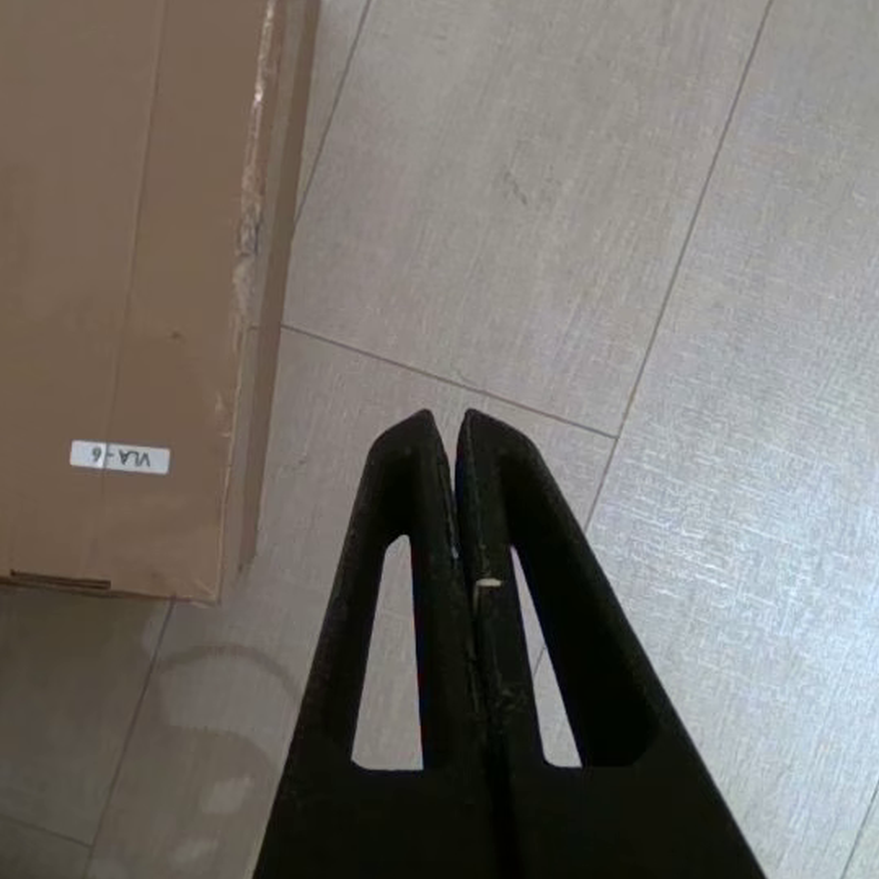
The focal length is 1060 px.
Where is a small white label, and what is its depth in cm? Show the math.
Location: (93, 455)
Opposite edges: (70, 452), (168, 461)
Apparent span = √((168 - 70)² + (461 - 452)²) = 98 px
Physical span ≈ 4.2 cm
Distance = focal length · physical span / apparent span = 1060 · 4.2 / 98 = 45.4 cm
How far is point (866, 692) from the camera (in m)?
0.65
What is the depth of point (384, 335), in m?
0.63
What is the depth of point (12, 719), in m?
0.64
